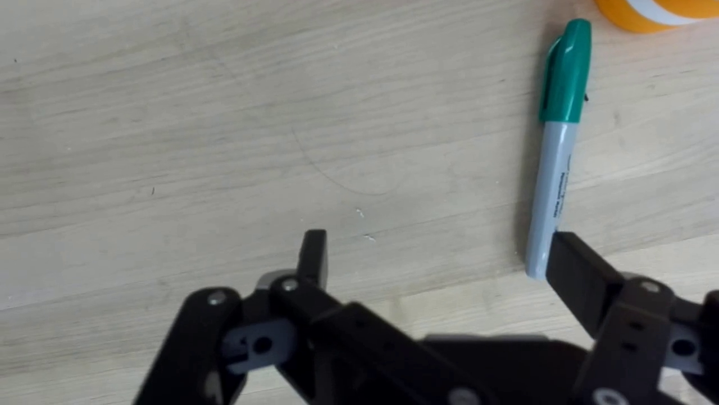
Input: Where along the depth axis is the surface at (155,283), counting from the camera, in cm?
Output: 25.0 cm
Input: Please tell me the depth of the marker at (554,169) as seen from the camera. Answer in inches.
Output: 8.8 in
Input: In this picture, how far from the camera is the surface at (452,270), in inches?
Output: 9.7 in
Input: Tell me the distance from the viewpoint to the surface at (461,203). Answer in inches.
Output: 9.4 in
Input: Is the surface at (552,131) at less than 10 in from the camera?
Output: yes
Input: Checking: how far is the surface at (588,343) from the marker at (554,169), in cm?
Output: 11.6 cm
